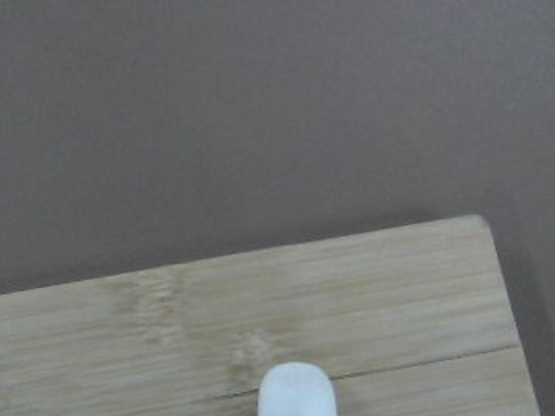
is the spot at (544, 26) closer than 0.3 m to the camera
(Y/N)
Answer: Y
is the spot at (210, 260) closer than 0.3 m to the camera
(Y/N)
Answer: Y
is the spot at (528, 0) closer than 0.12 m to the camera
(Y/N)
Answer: N
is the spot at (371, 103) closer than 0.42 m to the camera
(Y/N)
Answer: Y
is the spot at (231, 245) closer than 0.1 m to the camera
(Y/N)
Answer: N
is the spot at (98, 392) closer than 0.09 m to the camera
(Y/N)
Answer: N
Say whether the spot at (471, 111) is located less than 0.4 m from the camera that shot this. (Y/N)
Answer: Y
